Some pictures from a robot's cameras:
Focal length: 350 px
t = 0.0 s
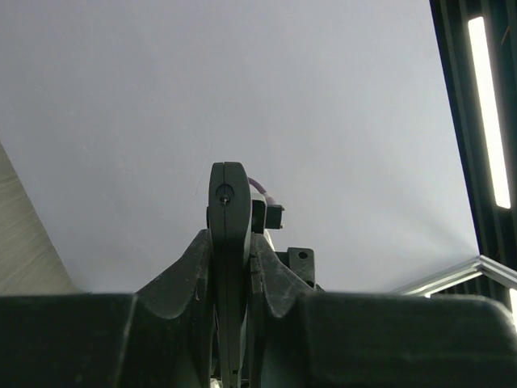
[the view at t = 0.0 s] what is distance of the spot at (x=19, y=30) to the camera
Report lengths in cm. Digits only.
61.4
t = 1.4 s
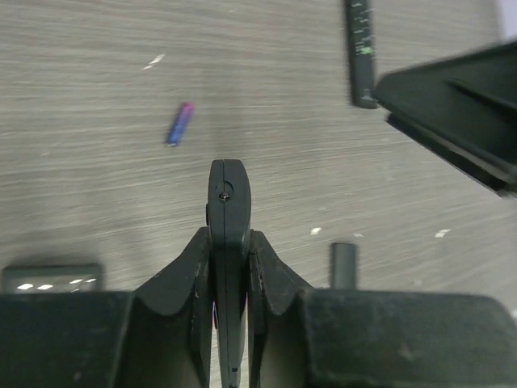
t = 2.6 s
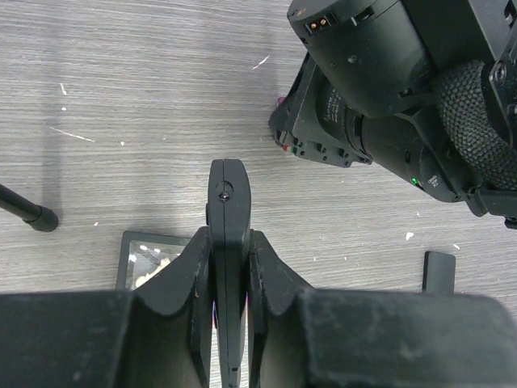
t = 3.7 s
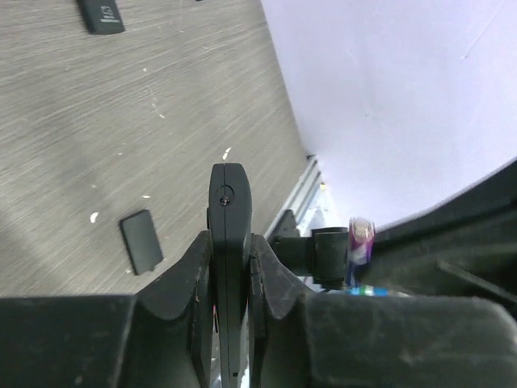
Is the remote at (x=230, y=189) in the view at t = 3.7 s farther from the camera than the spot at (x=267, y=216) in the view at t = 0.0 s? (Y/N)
N.
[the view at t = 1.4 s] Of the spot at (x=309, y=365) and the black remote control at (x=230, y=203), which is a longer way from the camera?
black remote control at (x=230, y=203)
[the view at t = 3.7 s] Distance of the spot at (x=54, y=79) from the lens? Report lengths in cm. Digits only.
27.7
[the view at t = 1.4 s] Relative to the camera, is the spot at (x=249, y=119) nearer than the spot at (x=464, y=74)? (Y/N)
N.
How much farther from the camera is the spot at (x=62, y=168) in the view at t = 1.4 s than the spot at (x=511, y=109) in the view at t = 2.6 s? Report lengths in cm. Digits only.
13.7
